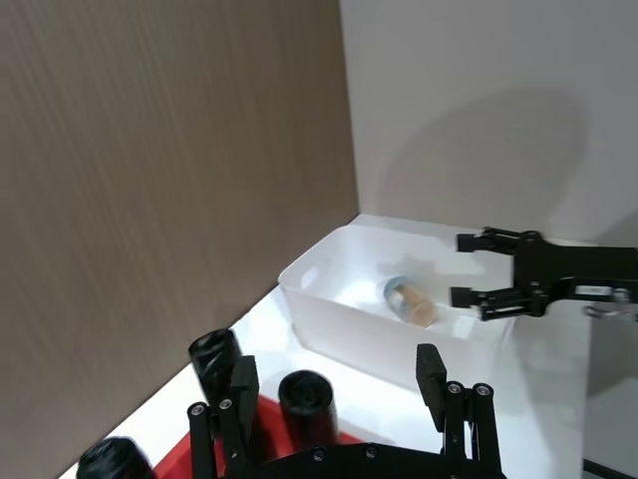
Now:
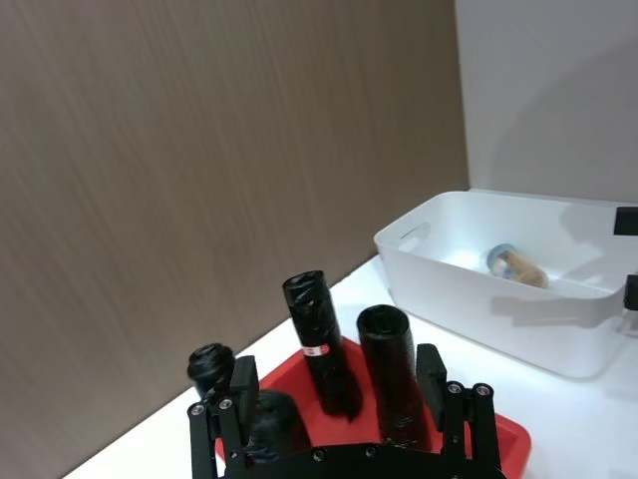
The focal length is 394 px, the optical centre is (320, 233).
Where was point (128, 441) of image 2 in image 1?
out of view
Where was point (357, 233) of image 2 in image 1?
[256, 267]
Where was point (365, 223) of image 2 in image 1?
[263, 256]
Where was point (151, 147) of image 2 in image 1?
[11, 191]
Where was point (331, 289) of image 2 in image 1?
[231, 329]
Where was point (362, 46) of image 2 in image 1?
[258, 78]
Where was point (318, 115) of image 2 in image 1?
[214, 149]
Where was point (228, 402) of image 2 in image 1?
on the gripper
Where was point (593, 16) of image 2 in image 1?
[460, 71]
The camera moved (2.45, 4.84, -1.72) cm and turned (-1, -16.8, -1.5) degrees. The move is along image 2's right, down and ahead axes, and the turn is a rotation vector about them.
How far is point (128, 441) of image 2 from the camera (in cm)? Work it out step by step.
Same point in image 1: out of view, so can't triangulate
Estimated depth ~ 48.8 cm
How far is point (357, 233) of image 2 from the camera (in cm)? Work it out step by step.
Same point in image 1: (256, 267)
Lens distortion: small
Corrected for the turn = (256, 267) rotated by (1, 16.8, 1.5) degrees = (372, 260)
Disparity in y = 260 - 233 = 27 px
Pixels from centre = 260 - 233 = 27 px
Depth = (focal length * move down - pixels from centre * move ahead) / disparity = (394 * 4.84 - 27 * (-1.72)) / 27 = (1906.96 - (-46.44)) / 27 = 1953.4 / 27 = 72.3 cm
